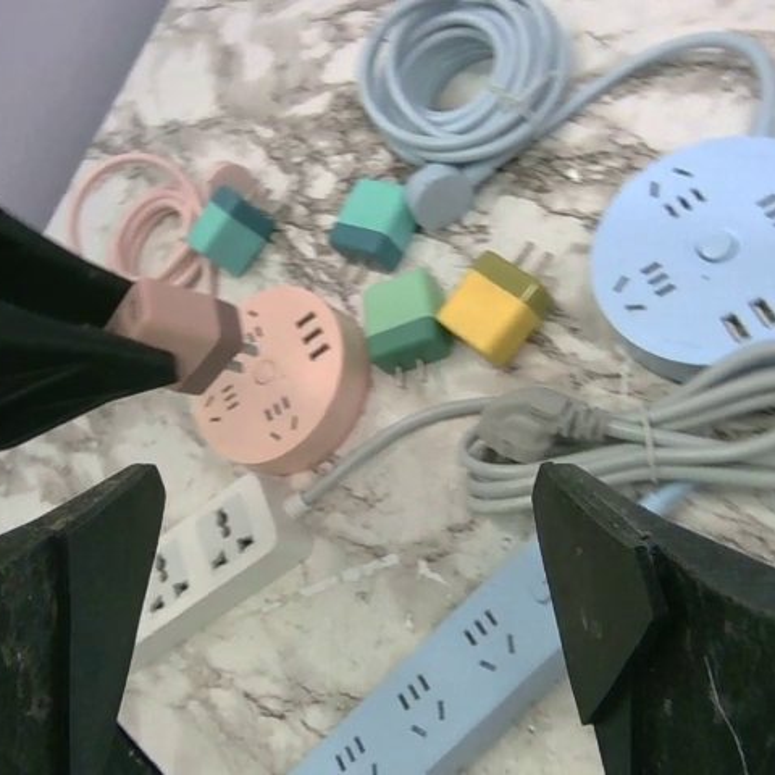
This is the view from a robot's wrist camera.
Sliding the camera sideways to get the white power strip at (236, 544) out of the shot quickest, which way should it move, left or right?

Right

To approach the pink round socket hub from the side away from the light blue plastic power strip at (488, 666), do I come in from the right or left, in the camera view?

Left

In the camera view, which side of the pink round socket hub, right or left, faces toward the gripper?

Right

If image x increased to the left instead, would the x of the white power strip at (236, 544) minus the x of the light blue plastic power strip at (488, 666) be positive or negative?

Positive

